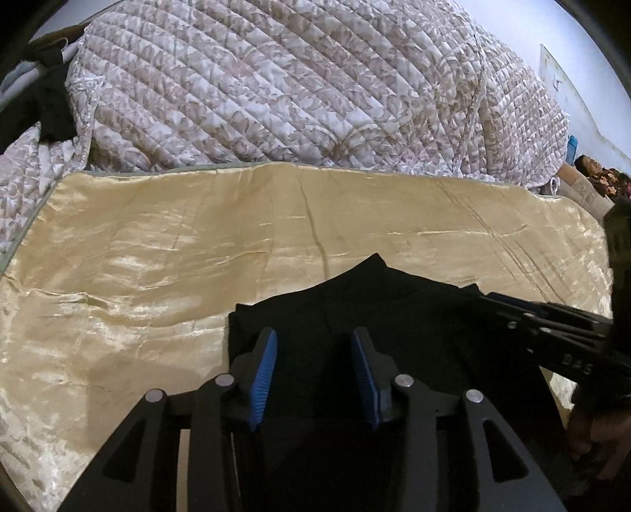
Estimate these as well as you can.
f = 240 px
[request] Can you estimate how far the spot at (382,163) is from the shiny gold satin sheet at (158,256)? No need to be exact. Answer "skip" if you can't see it.
[reply] About 41 centimetres
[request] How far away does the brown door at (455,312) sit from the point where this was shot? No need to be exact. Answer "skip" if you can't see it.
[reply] skip
